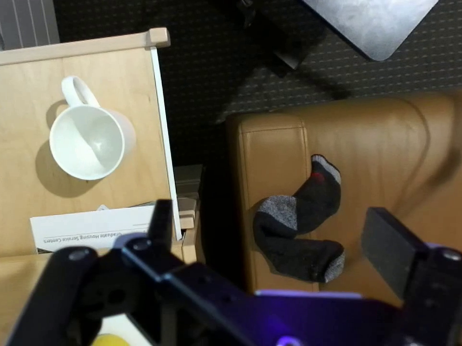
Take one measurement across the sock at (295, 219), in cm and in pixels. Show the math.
Actual span ≈ 11.6 cm
Opposite edges: (254, 221), (327, 218)
Span in pixels = √((327 - 254)² + (221 - 218)²) = 73 px
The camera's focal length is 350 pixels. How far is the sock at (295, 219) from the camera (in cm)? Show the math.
Depth = focal length × actual span / span in pixels = 350 × 11.6 / 73 = 55.6 cm
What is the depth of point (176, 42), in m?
1.18
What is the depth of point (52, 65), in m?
0.52
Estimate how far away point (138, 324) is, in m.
0.11
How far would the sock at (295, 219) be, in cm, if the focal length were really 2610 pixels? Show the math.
Depth = focal length × actual span / span in pixels = 2610 × 11.6 / 73 = 414.7 cm
